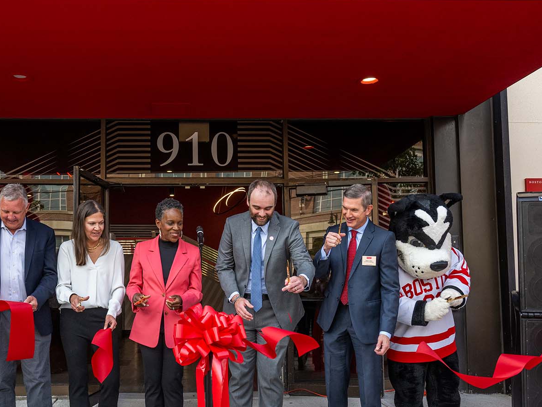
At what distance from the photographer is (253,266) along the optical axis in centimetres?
418

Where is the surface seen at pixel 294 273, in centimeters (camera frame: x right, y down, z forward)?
(20, 63, 535)

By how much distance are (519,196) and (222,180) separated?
3129 mm

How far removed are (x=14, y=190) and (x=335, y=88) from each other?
3124 mm

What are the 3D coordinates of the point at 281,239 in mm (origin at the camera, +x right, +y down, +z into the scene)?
(66, 257, 4203)

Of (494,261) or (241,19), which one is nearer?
(241,19)

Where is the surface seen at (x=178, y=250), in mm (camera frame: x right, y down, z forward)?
(-660, 335, 4164)

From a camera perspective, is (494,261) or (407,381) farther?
(494,261)

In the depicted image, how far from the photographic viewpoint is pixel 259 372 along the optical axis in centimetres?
424

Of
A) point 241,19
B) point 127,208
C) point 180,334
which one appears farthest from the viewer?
point 127,208

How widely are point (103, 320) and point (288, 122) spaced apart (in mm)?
3458

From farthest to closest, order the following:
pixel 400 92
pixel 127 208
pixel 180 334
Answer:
pixel 127 208, pixel 400 92, pixel 180 334

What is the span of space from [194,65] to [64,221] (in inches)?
96.7

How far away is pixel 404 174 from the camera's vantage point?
22.3ft

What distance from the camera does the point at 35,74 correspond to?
4.93m

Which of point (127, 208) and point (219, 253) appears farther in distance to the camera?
point (127, 208)

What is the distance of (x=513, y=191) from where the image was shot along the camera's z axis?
6648mm

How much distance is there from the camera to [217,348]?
3408 mm

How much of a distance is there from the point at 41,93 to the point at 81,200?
1.17 meters

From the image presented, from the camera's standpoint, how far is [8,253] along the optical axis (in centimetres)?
394

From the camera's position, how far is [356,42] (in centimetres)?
460

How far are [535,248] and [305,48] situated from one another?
218 centimetres

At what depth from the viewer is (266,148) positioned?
261 inches
